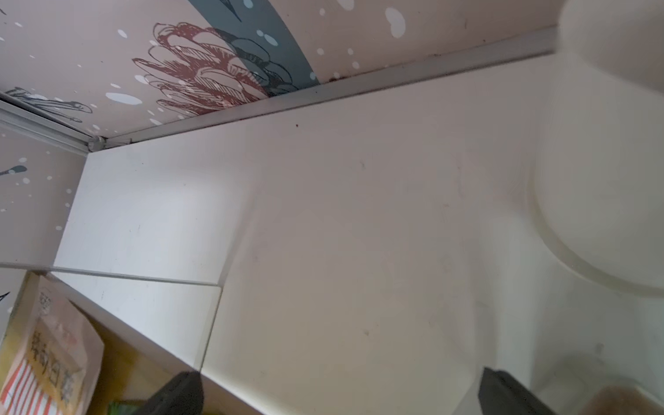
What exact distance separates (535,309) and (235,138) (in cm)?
37.2

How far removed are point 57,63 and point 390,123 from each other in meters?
0.519

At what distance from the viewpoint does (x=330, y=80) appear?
1.220 feet

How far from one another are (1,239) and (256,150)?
0.612 m

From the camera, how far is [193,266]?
38.0cm

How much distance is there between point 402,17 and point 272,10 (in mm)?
134

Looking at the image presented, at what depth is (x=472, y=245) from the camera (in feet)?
0.721

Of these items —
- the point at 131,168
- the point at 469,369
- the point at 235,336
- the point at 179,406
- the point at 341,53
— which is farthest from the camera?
the point at 131,168

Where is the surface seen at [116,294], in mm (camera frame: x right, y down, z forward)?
(-327, 125, 457)

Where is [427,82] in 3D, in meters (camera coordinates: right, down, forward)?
(0.089, -0.108, 0.277)

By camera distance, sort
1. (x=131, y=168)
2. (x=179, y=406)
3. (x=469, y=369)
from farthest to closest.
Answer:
(x=131, y=168) > (x=469, y=369) > (x=179, y=406)

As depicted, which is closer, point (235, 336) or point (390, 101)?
point (390, 101)

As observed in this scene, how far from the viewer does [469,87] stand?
254 millimetres

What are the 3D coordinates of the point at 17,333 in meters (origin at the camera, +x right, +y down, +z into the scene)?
(-0.204, 0.077, 0.196)

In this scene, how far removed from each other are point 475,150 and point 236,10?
0.278m

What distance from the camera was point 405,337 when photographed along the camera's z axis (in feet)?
0.745

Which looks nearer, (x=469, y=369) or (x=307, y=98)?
(x=469, y=369)

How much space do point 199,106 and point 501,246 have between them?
0.473m

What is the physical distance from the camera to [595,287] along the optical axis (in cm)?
17.7

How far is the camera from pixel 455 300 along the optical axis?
0.216 m

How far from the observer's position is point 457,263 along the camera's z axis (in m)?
0.221

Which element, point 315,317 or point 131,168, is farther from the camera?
point 131,168

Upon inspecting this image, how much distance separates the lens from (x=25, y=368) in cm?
17.8
